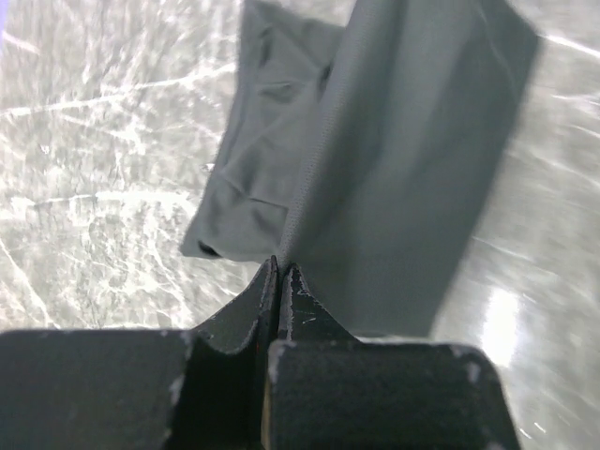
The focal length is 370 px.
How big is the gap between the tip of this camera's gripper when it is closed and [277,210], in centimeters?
16.1

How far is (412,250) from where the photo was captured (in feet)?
0.84

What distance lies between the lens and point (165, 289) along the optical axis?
33.5cm

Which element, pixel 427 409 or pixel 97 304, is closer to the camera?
pixel 427 409

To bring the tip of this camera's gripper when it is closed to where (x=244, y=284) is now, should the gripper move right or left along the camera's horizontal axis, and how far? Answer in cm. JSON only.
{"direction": "left", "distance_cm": 4.1}

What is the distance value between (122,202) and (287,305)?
0.31 m

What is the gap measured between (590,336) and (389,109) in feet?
0.68

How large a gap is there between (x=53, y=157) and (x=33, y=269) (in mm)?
119

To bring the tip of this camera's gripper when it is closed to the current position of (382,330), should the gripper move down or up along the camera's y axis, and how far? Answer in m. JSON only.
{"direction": "down", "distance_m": 0.054}

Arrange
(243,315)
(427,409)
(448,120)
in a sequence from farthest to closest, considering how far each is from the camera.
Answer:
(448,120)
(243,315)
(427,409)

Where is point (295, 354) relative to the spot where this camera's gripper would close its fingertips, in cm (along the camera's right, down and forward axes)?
(0.6, -0.6, -11.7)

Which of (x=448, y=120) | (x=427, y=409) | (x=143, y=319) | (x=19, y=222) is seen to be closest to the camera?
(x=427, y=409)

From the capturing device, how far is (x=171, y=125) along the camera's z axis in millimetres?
345

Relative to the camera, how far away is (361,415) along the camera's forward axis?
3.0cm

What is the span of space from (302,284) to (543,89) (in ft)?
0.86

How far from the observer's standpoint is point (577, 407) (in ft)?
0.82

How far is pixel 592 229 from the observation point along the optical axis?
25.4 centimetres

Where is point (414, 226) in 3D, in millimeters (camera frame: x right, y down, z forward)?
(80, -1, 254)

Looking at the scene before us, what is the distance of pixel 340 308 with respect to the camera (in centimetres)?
23.2

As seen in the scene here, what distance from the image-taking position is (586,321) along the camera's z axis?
0.25 m

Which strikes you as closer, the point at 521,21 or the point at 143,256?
the point at 521,21

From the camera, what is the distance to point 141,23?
14.28 inches

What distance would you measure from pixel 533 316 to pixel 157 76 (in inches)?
15.05

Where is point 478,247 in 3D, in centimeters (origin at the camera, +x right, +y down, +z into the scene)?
(13.4, 1.5, 27.1)

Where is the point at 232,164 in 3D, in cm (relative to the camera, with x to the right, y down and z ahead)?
(-5.7, -5.4, 31.8)

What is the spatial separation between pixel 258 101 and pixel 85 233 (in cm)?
21.5

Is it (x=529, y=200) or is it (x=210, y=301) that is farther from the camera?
(x=210, y=301)
